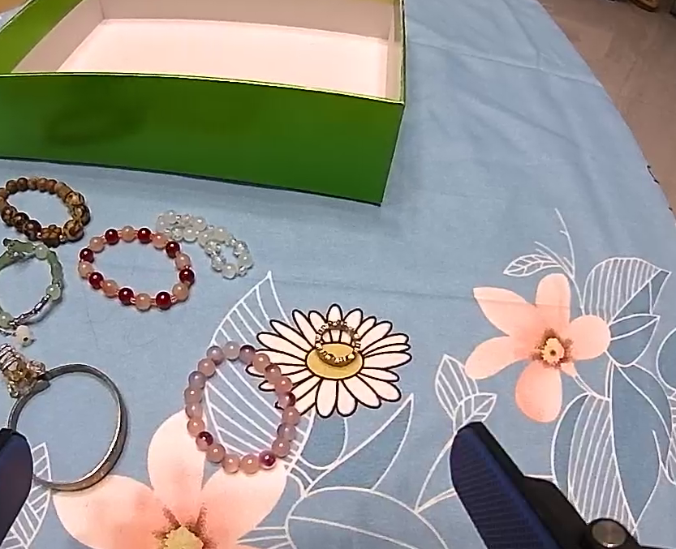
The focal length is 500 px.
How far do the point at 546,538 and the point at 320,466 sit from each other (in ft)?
0.477

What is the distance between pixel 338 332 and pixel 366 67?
0.764 feet

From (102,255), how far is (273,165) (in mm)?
107

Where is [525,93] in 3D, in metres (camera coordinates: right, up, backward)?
(0.166, 0.152, -0.389)

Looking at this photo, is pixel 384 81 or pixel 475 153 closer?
pixel 475 153

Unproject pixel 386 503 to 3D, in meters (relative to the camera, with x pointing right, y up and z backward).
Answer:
(0.024, -0.098, -0.199)

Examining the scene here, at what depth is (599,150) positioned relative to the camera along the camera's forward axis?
0.360m

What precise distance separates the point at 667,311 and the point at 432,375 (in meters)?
0.181

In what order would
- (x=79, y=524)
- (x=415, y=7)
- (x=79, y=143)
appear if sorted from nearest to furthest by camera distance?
(x=79, y=524) → (x=79, y=143) → (x=415, y=7)

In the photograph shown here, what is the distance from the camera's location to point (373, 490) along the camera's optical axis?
202 mm

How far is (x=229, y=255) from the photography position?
262 mm

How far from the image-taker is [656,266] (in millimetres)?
298

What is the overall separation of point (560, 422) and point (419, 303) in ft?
0.320

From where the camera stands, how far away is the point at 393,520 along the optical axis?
0.195m

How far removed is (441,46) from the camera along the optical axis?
0.415 metres

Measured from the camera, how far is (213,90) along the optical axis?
0.233 meters

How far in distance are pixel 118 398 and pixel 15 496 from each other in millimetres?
127

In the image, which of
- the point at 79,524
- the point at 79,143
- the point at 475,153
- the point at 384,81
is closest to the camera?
the point at 79,524

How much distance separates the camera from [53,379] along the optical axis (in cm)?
20.8

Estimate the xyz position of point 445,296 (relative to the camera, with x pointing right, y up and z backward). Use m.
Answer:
(0.058, -0.011, -0.263)

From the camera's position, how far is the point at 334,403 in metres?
0.223

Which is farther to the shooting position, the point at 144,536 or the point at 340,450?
the point at 340,450
